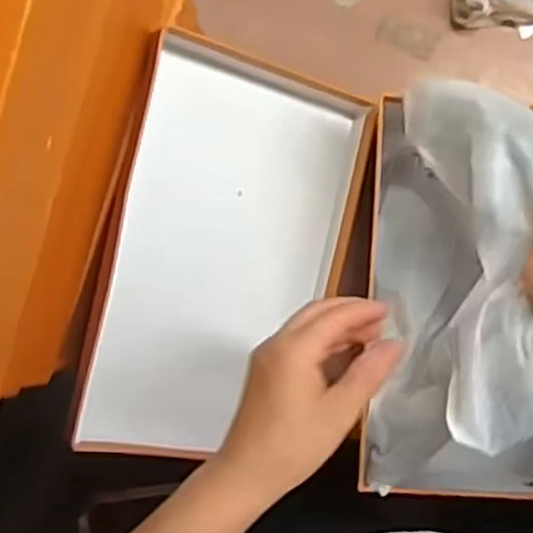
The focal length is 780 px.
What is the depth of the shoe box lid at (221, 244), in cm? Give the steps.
Edges: (264, 65), (156, 454)
Real span ≈ 29.9 cm
Span in pixels = √((264 - 156)² + (454 - 65)²) = 404 px
Depth = focal length × real span / span in pixels = 780 × 29.9 / 404 = 57.7 cm
